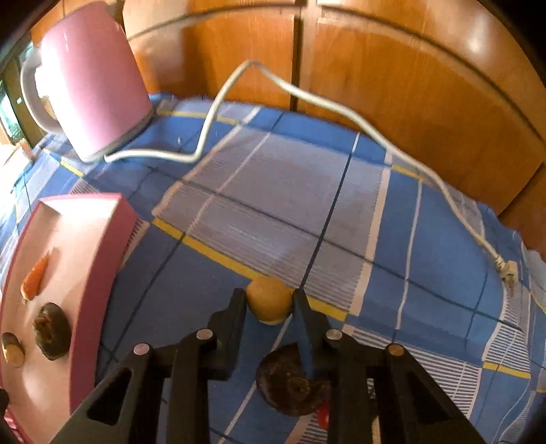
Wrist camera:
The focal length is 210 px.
Operator: Range to the small round yellow fruit near (270, 301)?
A. 106 mm
B. 54 mm
Robot: A
Operator: Of the surface at (111, 185) and the surface at (315, 353), is the latter farther from the camera?
A. Yes
B. No
Robot: B
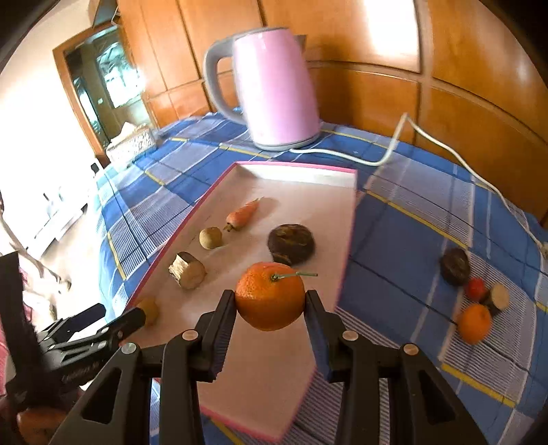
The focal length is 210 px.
Operator: Range to the kettle near (274, 85)?
A. 275 mm
B. 164 mm
Robot: A
Operator: Of the carrot near (241, 213) and the surface at (355, 304), is the latter farther from the camera?
A. Yes
B. No
Robot: B
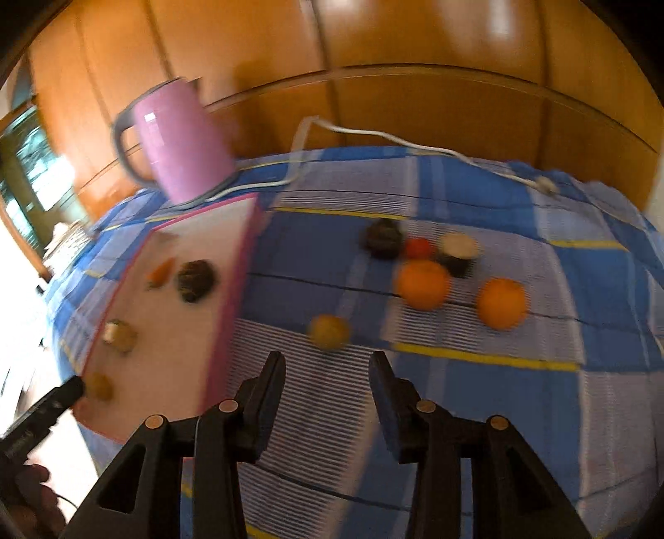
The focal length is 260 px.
Operator: Range to the surface at (438, 122)?
A. 212 mm
B. 333 mm
Robot: B
Operator: Of the blue plaid tablecloth near (477, 386) and the surface at (267, 332), is the latter farther from the camera?
A. Yes
B. No
Robot: A
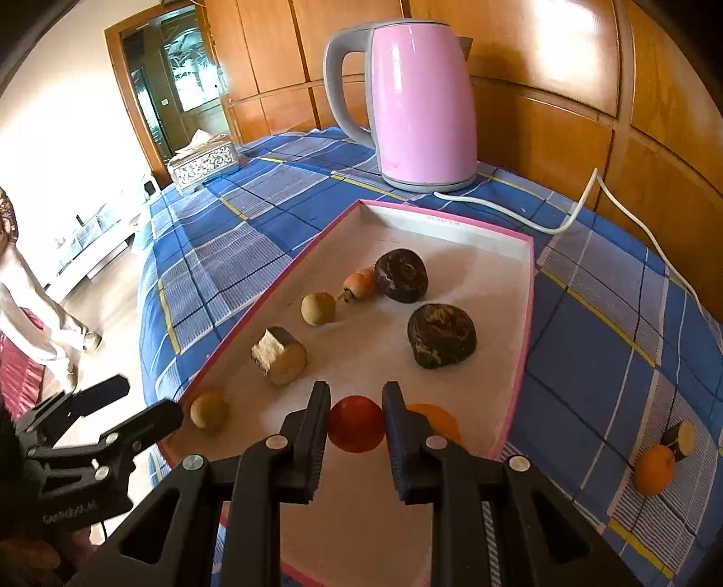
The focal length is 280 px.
Operator: Range to the surface at (553, 154)?
A. 196 mm
B. 285 mm
Robot: B
Operator: Of the small orange-pink fruit near (359, 285) and the cut chunk near (280, 356), is the latter farther from the camera?
A. Yes
B. No
Robot: B
